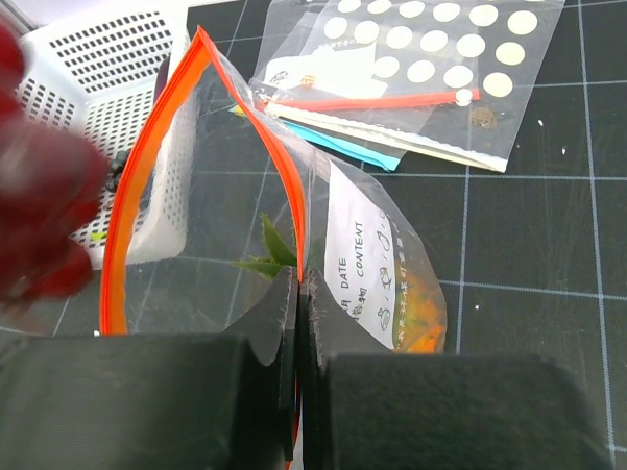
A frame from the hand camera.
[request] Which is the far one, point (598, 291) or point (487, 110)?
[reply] point (487, 110)
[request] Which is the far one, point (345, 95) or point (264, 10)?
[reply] point (264, 10)
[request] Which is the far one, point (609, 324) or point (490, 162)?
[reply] point (490, 162)
